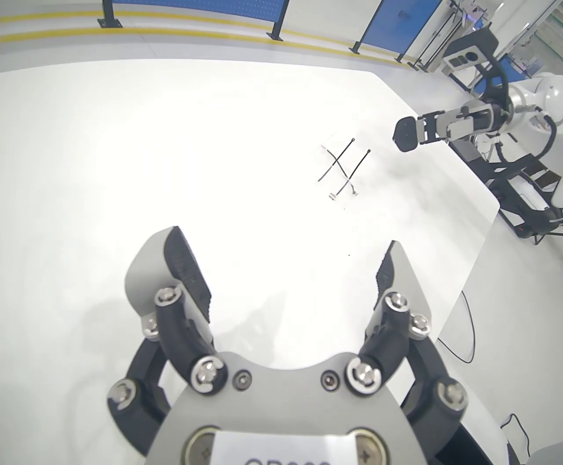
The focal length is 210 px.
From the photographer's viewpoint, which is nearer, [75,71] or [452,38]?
[75,71]

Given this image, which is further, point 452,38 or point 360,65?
point 452,38

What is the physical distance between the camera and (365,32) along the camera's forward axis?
2521 millimetres

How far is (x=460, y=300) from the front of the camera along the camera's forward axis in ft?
3.97

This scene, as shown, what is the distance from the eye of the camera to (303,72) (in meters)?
0.49

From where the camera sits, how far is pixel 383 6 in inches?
90.01

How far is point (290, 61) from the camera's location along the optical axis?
1.90 metres

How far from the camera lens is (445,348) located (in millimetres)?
1015

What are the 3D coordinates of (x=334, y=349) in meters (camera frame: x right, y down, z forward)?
(0.049, 0.119, 0.212)

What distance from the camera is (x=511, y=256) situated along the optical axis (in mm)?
1654

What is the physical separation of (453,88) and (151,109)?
551.4 centimetres

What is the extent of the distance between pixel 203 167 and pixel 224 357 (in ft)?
0.80

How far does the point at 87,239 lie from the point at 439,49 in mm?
5174

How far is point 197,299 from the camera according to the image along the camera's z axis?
90 millimetres

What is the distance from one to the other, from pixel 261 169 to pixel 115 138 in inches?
6.91

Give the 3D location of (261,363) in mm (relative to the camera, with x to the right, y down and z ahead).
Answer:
(-21, 115, 182)

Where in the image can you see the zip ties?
(337, 162)

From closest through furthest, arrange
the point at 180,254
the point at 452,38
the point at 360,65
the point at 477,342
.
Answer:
the point at 180,254, the point at 477,342, the point at 360,65, the point at 452,38
